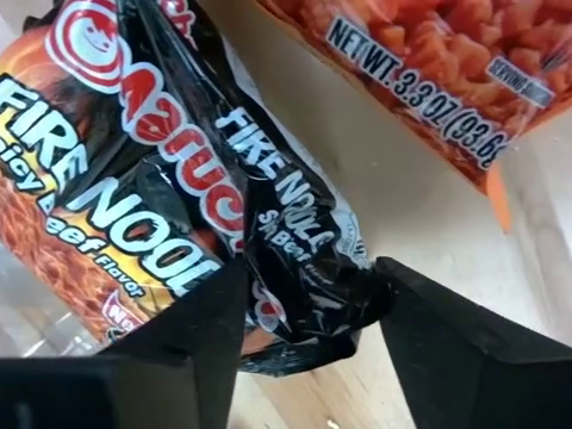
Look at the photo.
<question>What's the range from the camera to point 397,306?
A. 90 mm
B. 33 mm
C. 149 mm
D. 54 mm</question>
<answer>A</answer>
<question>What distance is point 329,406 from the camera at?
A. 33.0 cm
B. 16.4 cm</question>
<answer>B</answer>
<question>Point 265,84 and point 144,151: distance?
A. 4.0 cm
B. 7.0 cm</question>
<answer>A</answer>
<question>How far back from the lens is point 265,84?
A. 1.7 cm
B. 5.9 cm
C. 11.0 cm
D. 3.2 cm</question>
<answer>C</answer>
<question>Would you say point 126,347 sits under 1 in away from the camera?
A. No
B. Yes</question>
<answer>A</answer>
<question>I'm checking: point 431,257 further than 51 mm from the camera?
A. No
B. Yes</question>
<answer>B</answer>
